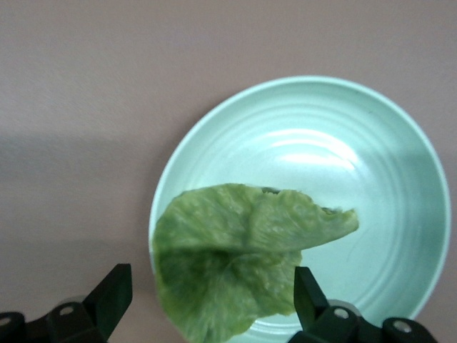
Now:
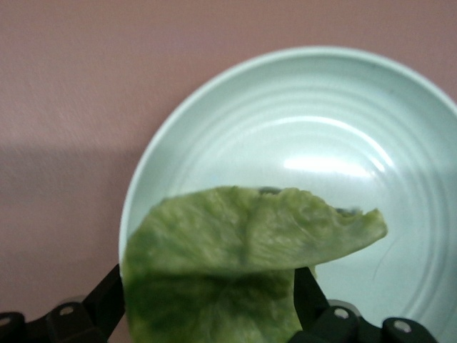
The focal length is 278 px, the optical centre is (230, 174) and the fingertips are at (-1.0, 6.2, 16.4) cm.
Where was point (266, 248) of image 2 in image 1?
[265, 235]
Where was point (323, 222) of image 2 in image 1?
[311, 217]
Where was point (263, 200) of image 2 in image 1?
[265, 197]
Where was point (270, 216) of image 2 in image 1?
[270, 211]
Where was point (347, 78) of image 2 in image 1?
[335, 99]
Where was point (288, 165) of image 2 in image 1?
[284, 166]
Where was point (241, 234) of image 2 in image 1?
[244, 223]
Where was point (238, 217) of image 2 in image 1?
[242, 209]
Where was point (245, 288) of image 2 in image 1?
[245, 263]
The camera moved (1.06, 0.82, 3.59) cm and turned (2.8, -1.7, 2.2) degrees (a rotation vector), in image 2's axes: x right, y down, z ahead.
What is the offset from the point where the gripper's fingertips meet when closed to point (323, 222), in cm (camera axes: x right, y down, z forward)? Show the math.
Same point in image 1: (311, 217)
Lens distortion: small
With the camera's turn undone = (311, 217) rotated by (-2.8, 1.7, -2.2) degrees = (323, 228)
Parallax in y = 228 - 222 = 6 px, too small to triangulate
Estimated depth: about 15.0 cm
Right of the camera = (x - centre x) * depth / focal length = (323 - 230) * 15.0 / 278 = 5.0 cm
Down from the camera = (y - centre y) * depth / focal length = (222 - 174) * 15.0 / 278 = 2.6 cm
Offset = (right, down, depth) - fingertips = (5.0, 2.6, 15.0) - (-1.0, 6.2, 16.4) = (6.0, -3.6, -1.4) cm
Between the fingers? no
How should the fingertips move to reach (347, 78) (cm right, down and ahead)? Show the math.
Same point in image 1: (335, 99)
Lens distortion: small
With the camera's turn undone = (335, 99) rotated by (-2.8, 1.7, -2.2) degrees = (340, 109)
Parallax in y = 109 - 78 = 31 px
Pixels from centre = 109 - 174 = -65 px
Depth = (focal length * move down - pixels from centre * move ahead) / parallax = (278 * 0.82 - (-65) * 3.59) / 31 = (227.96 - (-233.35)) / 31 = 461.31 / 31 = 14.9 cm
Right of the camera = (x - centre x) * depth / focal length = (347 - 230) * 14.9 / 278 = 6.3 cm
Down from the camera = (y - centre y) * depth / focal length = (78 - 174) * 14.9 / 278 = -5.1 cm
Offset = (right, down, depth) - fingertips = (6.3, -5.1, 14.9) - (-1.0, 6.2, 16.4) = (7.3, -11.3, -1.5) cm
Between the fingers? no
